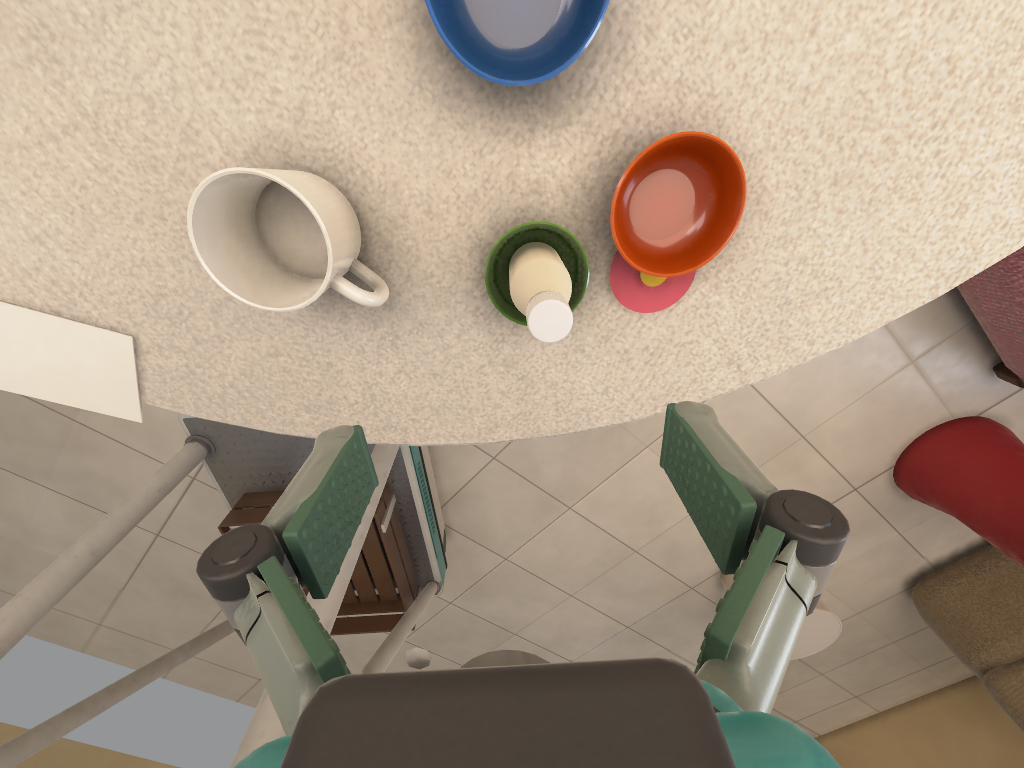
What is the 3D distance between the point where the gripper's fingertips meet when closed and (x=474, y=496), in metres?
1.444

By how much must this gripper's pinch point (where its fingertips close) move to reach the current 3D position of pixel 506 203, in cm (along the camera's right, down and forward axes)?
(-0.6, -16.3, 18.8)

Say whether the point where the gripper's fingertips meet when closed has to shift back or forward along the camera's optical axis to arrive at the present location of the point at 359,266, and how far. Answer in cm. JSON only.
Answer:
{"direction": "forward", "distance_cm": 19.0}

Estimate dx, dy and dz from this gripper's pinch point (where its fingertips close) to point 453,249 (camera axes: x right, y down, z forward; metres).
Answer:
(-0.050, -0.132, 0.205)

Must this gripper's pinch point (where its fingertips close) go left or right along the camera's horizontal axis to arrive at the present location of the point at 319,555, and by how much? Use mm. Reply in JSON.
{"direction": "left", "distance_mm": 48}

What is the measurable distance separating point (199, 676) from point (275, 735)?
232.4cm

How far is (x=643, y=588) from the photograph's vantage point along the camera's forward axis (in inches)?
70.64

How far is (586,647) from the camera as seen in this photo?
2.011 m

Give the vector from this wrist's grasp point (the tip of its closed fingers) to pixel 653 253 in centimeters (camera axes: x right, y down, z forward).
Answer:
(11.4, -12.6, 19.6)

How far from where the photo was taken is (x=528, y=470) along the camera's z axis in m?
1.459

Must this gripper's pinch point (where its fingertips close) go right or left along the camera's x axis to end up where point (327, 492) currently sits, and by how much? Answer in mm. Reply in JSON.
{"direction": "left", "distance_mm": 49}

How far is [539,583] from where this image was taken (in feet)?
5.793

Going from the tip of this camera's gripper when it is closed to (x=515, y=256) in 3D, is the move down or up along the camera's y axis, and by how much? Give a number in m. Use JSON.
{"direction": "up", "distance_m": 0.119}

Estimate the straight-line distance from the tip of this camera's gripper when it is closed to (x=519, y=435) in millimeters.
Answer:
300

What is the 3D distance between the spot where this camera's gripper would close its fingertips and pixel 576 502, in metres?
1.487

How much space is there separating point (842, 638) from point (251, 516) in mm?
2668

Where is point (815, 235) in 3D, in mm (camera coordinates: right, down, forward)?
(253, -124, 339)

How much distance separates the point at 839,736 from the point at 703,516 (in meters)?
3.700

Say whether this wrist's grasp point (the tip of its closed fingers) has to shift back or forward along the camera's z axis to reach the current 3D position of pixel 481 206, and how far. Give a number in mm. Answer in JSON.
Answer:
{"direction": "forward", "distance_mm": 189}

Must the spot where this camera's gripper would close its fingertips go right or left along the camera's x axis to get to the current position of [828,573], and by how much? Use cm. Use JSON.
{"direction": "right", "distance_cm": 6.4}
